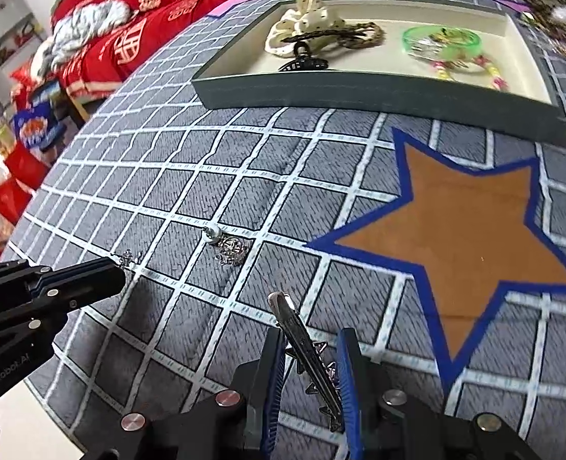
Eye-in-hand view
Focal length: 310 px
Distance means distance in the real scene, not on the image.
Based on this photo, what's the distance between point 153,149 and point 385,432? 11.2 inches
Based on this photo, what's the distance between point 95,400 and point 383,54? 14.2 inches
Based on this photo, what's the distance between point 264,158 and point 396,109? 3.9 inches
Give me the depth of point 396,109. 8.0 inches
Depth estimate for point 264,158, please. 8.4 inches
